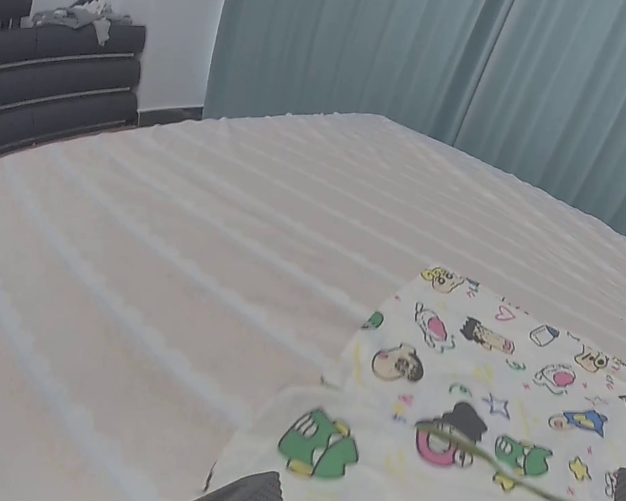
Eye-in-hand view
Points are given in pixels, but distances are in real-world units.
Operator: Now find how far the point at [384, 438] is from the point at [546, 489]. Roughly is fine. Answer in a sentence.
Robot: The vector from the point at [546, 489] to the point at [384, 438] has a length of 13cm.
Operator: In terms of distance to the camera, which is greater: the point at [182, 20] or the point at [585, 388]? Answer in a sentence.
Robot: Between the point at [182, 20] and the point at [585, 388], the greater distance from the camera belongs to the point at [182, 20].
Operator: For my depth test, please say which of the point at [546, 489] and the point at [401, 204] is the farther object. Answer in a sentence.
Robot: Of the point at [546, 489] and the point at [401, 204], the camera is farther from the point at [401, 204].
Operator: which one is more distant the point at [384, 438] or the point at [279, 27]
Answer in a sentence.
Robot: Of the point at [384, 438] and the point at [279, 27], the more remote from the camera is the point at [279, 27].
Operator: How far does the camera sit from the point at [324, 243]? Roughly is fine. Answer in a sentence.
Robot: Seen from the camera, the point at [324, 243] lies at a depth of 43cm.
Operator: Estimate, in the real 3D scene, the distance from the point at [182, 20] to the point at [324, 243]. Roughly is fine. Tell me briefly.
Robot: Straight-line distance, the point at [182, 20] to the point at [324, 243]: 207cm.
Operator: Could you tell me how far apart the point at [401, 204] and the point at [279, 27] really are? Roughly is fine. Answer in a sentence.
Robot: The vector from the point at [401, 204] to the point at [279, 27] has a length of 166cm.
